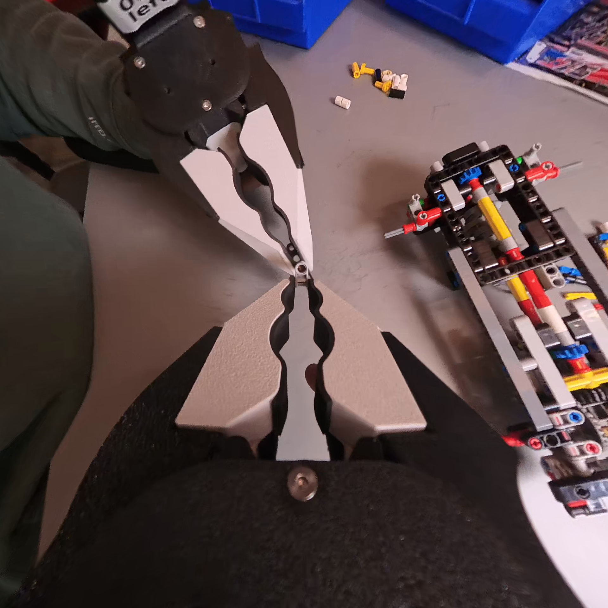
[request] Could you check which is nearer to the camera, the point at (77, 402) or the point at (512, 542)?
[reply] The point at (512, 542).
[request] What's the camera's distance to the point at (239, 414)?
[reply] 6.6 centimeters.
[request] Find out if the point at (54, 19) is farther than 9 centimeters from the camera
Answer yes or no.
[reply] Yes.
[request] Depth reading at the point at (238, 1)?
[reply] 29.9 centimeters.
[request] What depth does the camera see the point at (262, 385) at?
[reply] 7.4 centimeters.
